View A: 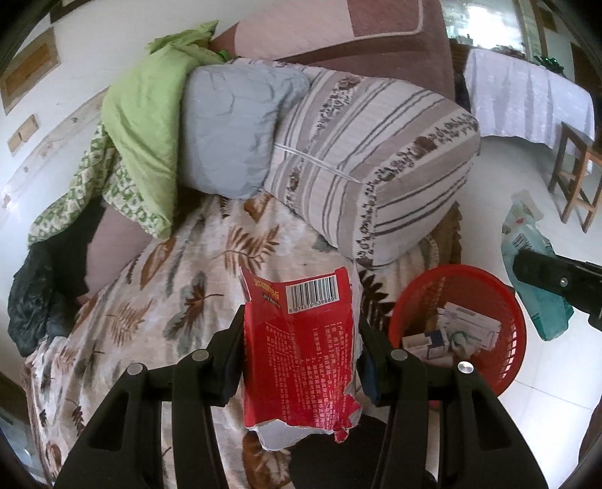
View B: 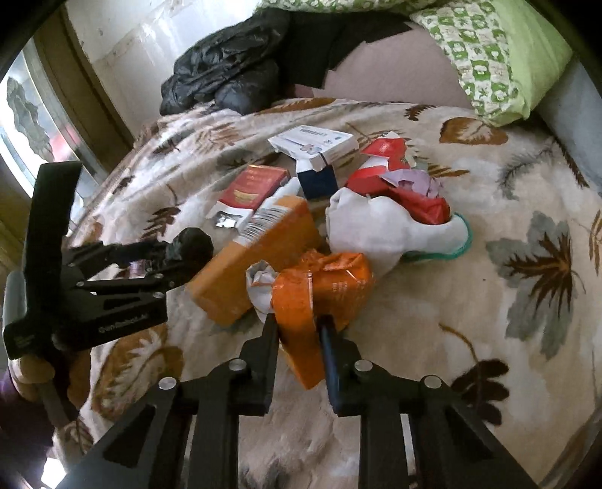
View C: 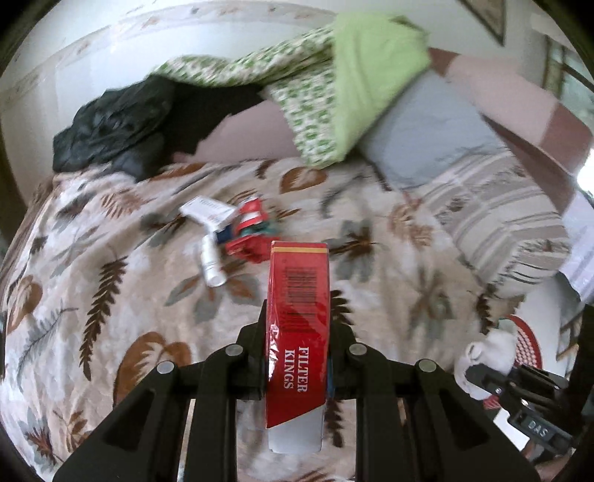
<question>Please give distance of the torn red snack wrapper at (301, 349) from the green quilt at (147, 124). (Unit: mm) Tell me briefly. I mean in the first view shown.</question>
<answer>About 599 millimetres apart.</answer>
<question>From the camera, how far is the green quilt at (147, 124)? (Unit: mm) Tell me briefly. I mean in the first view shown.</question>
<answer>Somewhere near 407 millimetres.</answer>
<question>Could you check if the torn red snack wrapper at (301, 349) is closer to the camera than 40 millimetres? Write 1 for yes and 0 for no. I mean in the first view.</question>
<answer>0</answer>
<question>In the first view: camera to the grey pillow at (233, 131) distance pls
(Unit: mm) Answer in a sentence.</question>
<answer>It's roughly 478 millimetres from the lens.</answer>
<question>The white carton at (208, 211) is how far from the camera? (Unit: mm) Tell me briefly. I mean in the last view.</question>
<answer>Roughly 367 millimetres.</answer>
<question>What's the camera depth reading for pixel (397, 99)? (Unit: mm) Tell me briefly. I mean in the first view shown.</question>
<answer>About 298 millimetres.</answer>
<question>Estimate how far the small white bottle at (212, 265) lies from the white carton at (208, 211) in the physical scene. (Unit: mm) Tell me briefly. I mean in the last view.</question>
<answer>~103 millimetres</answer>
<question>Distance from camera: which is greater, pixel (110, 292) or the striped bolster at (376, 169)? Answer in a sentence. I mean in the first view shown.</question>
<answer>I'd go with pixel (110, 292).</answer>
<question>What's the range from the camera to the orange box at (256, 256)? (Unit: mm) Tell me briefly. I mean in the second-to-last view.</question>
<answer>Close to 148 millimetres.</answer>
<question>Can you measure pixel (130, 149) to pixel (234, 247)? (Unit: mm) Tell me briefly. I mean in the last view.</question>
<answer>Roughly 433 millimetres in a straight line.</answer>
